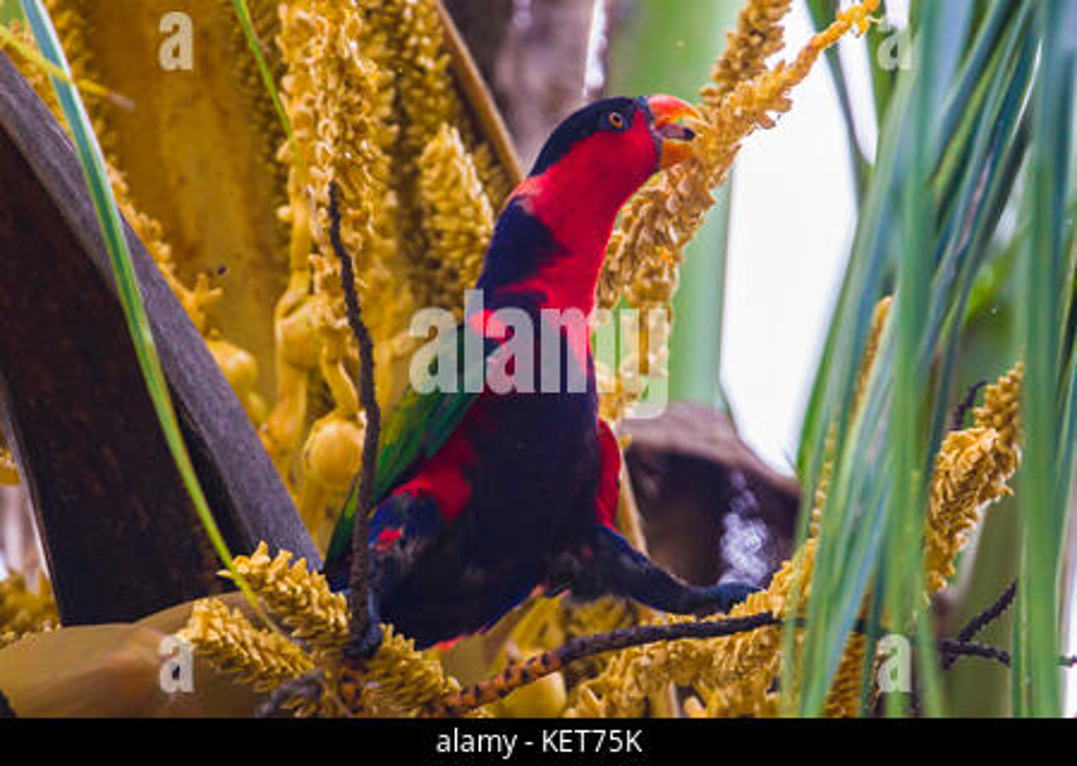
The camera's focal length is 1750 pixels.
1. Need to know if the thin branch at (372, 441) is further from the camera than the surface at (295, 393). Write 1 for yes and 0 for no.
0
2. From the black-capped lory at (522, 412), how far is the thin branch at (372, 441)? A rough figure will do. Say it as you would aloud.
fourteen centimetres
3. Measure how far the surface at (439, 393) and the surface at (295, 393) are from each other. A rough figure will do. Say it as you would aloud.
ten centimetres
